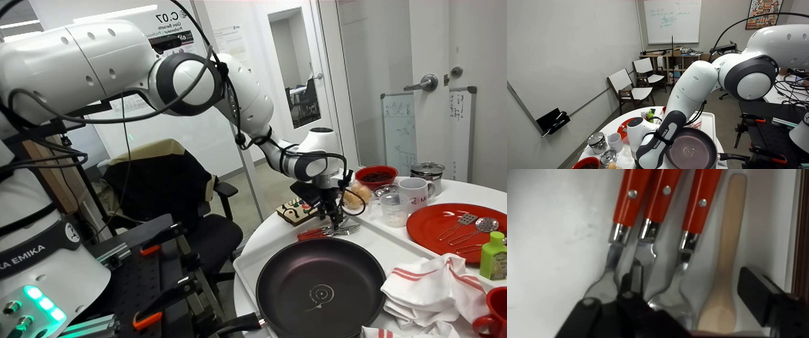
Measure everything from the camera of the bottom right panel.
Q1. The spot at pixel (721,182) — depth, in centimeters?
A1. Approx. 15.3 cm.

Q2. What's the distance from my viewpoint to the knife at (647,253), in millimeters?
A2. Approx. 159 mm.

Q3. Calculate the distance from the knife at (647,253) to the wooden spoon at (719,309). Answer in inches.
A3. Approx. 2.7 in.

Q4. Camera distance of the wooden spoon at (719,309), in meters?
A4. Approx. 0.174 m.

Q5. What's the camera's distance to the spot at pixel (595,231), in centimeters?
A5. Approx. 15.5 cm.

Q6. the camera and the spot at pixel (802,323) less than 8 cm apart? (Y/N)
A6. N.

